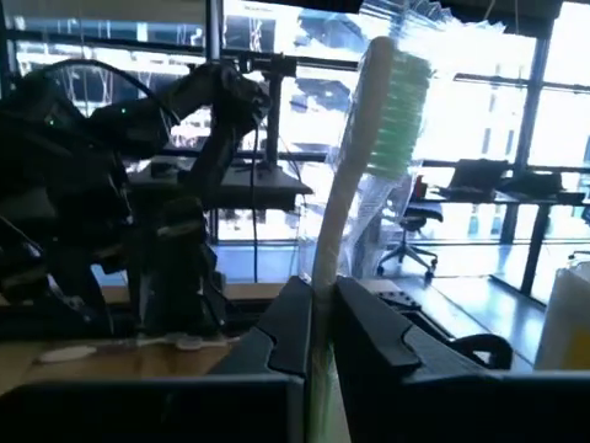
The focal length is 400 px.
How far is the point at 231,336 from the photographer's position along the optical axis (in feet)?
1.78

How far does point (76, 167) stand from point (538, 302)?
10.337 ft

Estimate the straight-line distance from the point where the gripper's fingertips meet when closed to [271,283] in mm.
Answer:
617

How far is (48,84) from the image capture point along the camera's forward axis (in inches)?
13.65

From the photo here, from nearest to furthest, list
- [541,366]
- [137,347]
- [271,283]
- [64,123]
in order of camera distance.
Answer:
[541,366] < [64,123] < [137,347] < [271,283]

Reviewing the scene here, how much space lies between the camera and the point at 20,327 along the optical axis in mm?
505

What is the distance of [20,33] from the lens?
2.79 metres

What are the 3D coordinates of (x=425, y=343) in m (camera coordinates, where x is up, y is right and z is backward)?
(-0.021, 0.022, -0.067)

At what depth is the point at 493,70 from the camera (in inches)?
139.42

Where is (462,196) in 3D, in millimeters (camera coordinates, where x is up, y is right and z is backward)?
(144, 956, -2282)

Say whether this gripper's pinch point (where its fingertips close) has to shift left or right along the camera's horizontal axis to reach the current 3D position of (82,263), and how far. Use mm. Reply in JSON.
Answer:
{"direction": "left", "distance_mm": 197}

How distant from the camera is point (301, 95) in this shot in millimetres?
3334

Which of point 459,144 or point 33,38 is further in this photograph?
point 459,144

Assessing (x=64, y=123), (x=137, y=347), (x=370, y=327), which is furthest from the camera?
(x=137, y=347)

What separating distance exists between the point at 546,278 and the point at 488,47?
2.02 metres

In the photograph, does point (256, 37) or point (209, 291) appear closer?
point (209, 291)

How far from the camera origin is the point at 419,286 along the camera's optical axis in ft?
9.52

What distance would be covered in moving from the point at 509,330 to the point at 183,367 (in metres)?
2.38

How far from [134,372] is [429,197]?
2.04 metres

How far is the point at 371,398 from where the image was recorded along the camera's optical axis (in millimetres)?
68

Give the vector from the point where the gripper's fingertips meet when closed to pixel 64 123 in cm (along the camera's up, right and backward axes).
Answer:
(10.7, -21.7, -24.4)

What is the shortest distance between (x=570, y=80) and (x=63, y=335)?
4428mm

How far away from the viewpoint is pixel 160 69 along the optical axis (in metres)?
3.01

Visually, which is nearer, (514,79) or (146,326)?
(146,326)

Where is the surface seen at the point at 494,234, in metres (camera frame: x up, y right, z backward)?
(-0.118, 1.842, -3.692)

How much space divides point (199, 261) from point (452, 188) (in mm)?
2077

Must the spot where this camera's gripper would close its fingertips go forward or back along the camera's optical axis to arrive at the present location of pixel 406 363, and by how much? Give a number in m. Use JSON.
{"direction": "back", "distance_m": 0.049}
